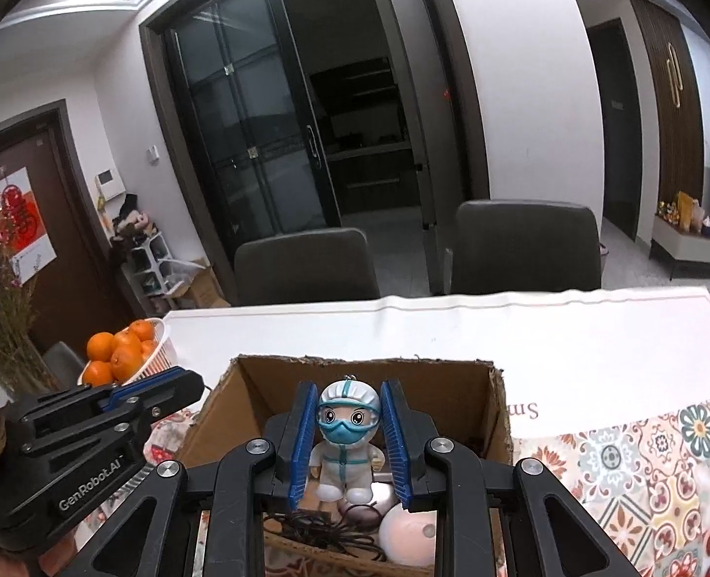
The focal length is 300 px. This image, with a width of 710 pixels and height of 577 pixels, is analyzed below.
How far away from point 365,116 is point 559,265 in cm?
298.8

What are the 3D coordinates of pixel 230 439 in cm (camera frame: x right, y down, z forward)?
(-11.5, 13.7, 23.6)

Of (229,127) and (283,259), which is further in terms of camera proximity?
(229,127)

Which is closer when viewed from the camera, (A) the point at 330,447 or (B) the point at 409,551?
(A) the point at 330,447

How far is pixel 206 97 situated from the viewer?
1.25 m

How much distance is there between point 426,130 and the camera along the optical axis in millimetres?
1285

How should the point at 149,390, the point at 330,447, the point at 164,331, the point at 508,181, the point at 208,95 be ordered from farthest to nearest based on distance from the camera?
the point at 208,95
the point at 508,181
the point at 164,331
the point at 149,390
the point at 330,447

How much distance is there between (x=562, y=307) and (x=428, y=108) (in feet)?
3.88

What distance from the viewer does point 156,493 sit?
1.91 inches

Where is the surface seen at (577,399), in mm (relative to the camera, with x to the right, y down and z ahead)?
(286, 134, 288)

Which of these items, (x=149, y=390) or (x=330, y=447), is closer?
(x=330, y=447)

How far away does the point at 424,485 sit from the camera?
64mm

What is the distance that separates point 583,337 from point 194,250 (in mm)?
1901

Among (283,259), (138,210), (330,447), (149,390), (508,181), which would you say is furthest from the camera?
(138,210)

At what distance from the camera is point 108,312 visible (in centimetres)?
149.2

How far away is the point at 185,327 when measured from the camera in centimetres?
65.8

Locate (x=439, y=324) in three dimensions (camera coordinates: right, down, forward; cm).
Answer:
(13.9, 5.8, 48.2)

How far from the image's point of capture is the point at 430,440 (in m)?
0.08

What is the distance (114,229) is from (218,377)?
1748mm

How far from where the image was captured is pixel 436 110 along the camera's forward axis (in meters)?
1.22

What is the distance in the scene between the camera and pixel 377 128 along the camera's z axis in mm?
2984

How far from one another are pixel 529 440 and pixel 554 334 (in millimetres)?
198

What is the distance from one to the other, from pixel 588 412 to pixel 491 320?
226mm
